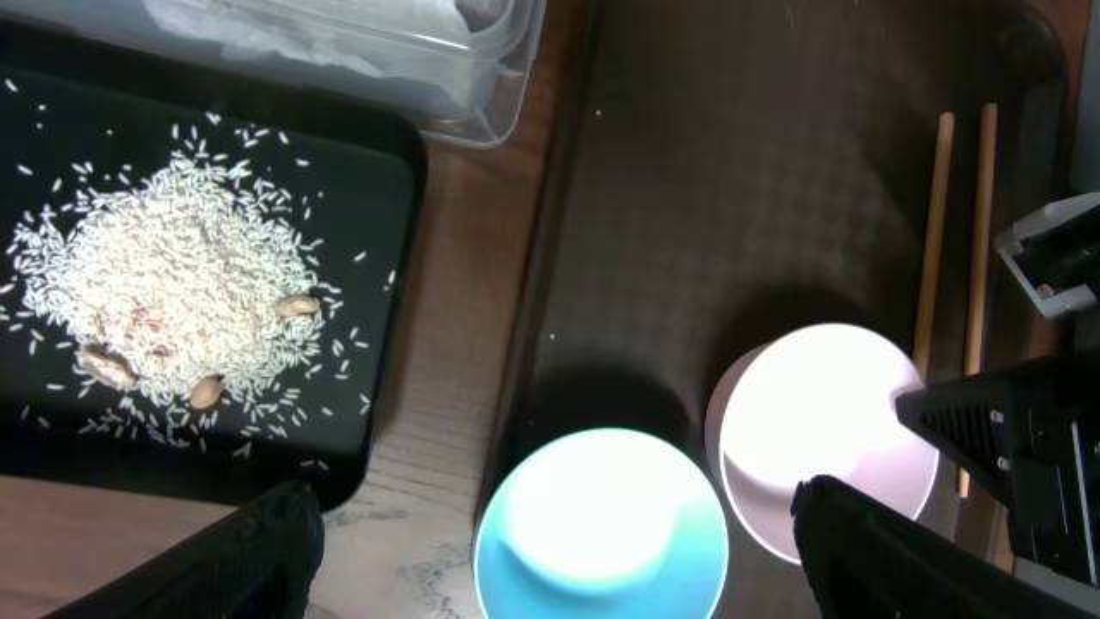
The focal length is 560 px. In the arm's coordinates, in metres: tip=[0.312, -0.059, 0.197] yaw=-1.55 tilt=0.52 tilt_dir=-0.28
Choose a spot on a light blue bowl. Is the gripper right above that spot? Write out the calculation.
Light blue bowl: at (602, 547)
Where the gripper would land: (487, 389)
Gap right in the image: about 0.061 m
Gap up in the image: about -0.084 m
Image right, in the arm's axes = (cos(yaw), sin(yaw)) = (cos(-1.55), sin(-1.55)) = (0.021, -1.000)
Image up, in the arm's axes = (-sin(yaw), cos(yaw)) = (1.000, 0.021)
Move = gap right * image right + gap up * image up = 0.061 * (0.021, -1.000) + (-0.084) * (1.000, 0.021) = (-0.083, -0.063) m
Goal = tip + move = (0.312, -0.059) + (-0.083, -0.063) = (0.229, -0.122) m
Distance to move = sqrt((-0.083)^2 + (-0.063)^2) = 0.104 m
Lined up (within 0.02 m)? 0.104 >= 0.02, so no
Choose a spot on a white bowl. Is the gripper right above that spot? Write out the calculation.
White bowl: at (803, 423)
Where the gripper would land: (487, 389)
Gap right in the image: about 0.176 m
Gap up in the image: about -0.020 m
Image right, in the arm's axes = (cos(yaw), sin(yaw)) = (cos(-1.55), sin(-1.55)) = (0.021, -1.000)
Image up, in the arm's axes = (-sin(yaw), cos(yaw)) = (1.000, 0.021)
Move = gap right * image right + gap up * image up = 0.176 * (0.021, -1.000) + (-0.020) * (1.000, 0.021) = (-0.016, -0.176) m
Goal = tip + move = (0.312, -0.059) + (-0.016, -0.176) = (0.296, -0.235) m
Distance to move = sqrt((-0.016)^2 + (-0.176)^2) = 0.177 m
Lined up (within 0.02 m)? 0.177 >= 0.02, so no
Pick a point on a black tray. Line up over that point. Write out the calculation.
Black tray: at (116, 93)
Where the gripper would land: (487, 389)
Gap right in the image: about -0.184 m
Gap up in the image: about 0.146 m
Image right, in the arm's axes = (cos(yaw), sin(yaw)) = (cos(-1.55), sin(-1.55)) = (0.021, -1.000)
Image up, in the arm's axes = (-sin(yaw), cos(yaw)) = (1.000, 0.021)
Move = gap right * image right + gap up * image up = -0.184 * (0.021, -1.000) + 0.146 * (1.000, 0.021) = (0.142, 0.187) m
Goal = tip + move = (0.312, -0.059) + (0.142, 0.187) = (0.454, 0.128) m
Distance to move = sqrt(0.142^2 + 0.187^2) = 0.235 m
Already lined up (within 0.02 m)? 0.235 >= 0.02, so no
